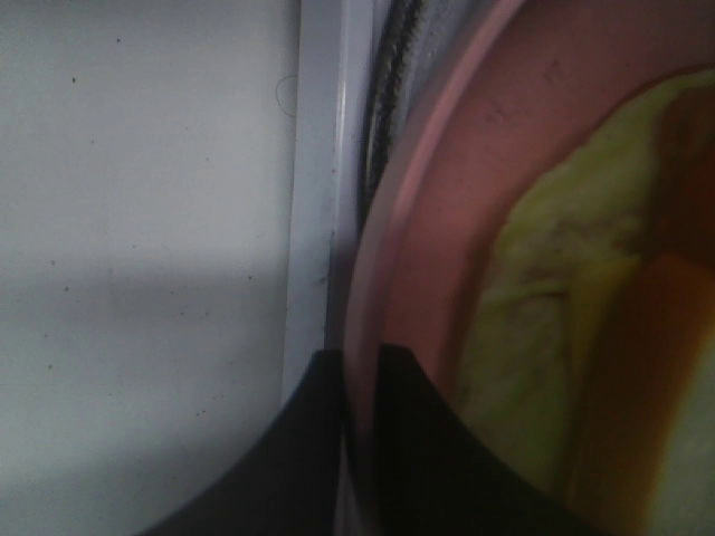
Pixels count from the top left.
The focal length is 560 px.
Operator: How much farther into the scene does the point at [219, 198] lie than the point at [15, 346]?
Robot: 2.3 cm
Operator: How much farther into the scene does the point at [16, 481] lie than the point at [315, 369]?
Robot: 4.7 cm
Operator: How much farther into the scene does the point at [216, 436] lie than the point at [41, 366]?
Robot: 2.3 cm
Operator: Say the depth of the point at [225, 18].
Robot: 17.0 cm
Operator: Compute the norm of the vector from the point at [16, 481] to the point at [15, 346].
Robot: 3.7 cm
